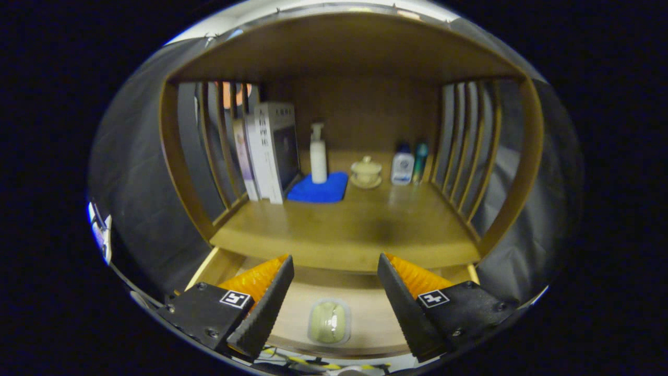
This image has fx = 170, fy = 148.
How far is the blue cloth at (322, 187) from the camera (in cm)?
43.5
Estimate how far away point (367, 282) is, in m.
0.285
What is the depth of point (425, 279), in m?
0.088
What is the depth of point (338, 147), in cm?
47.0
